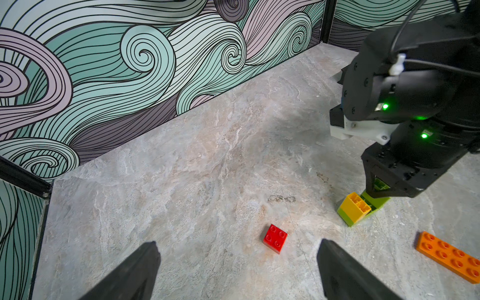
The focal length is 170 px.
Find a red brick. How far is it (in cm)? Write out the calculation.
Pixel: (275, 238)
Edges: (270, 247), (280, 229)
Size in pixels = sqrt((280 - 270)**2 + (247 - 229)**2) = 21 px
True size ~ 3.4 cm
Depth = focal length * true size / size in pixels = 170 * 3.4 / 21 = 27.5 cm
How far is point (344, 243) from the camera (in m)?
0.283
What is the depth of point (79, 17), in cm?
38.5
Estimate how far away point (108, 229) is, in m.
0.370
